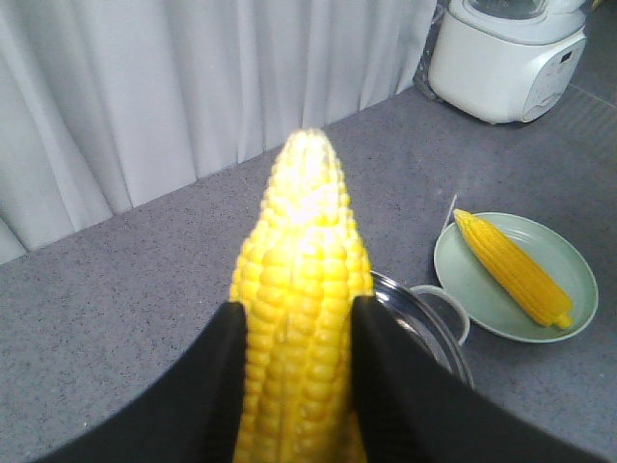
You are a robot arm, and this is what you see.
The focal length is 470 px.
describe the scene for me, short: A gripper with dark fingertips is holding a yellow corn cob up close to the camera. Behind it on a dark grey surface are a metal pot and a pale green plate with another yellow corn cob on it. A white appliance sits at the top right, and a light curtain hangs along the upper left.
What distance is the point at 135,337 from the camera at in millimeters? A rough figure will do. ~557 mm
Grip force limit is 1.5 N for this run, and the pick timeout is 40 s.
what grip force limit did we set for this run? The grip force limit is 1.5 N.
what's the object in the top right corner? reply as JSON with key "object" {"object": "white appliance"}
Give me the depth of the point at 118,75. Give it in millimeters. A rough figure will do. ~558 mm
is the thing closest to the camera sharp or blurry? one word Blurry
